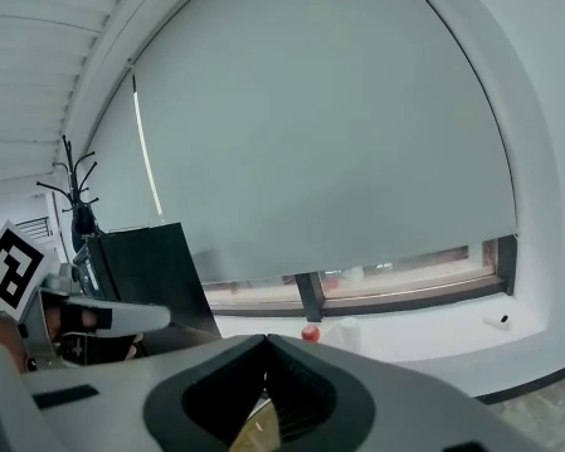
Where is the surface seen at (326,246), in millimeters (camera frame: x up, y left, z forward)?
(-78, -173, 739)

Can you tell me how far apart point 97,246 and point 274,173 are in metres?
0.69

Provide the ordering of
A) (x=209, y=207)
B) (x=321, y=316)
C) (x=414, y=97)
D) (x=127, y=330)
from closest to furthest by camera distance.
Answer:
1. (x=127, y=330)
2. (x=414, y=97)
3. (x=321, y=316)
4. (x=209, y=207)

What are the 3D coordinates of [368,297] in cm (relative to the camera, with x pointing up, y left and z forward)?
(-34.8, -42.8, 86.7)

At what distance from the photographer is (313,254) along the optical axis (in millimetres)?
765

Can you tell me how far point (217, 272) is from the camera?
1.01 meters

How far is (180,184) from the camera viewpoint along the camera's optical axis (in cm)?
101.1

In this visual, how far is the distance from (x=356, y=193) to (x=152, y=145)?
125.1 centimetres

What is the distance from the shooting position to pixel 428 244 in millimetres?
585

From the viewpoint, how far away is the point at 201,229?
1.00m

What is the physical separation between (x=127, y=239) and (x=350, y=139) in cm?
85.3

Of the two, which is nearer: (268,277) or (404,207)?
(404,207)

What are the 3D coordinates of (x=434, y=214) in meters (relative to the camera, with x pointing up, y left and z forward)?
(0.049, -0.519, 0.565)

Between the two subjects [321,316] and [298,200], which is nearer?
[298,200]

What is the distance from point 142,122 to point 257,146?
1001mm

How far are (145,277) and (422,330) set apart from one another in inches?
41.33

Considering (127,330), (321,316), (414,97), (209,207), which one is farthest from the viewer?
(209,207)

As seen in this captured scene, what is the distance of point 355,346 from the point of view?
61.7 cm

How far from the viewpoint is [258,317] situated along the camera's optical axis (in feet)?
3.51

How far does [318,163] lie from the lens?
700 mm

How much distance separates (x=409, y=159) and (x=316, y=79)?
445mm

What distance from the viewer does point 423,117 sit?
529 mm

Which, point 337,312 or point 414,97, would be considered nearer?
point 414,97
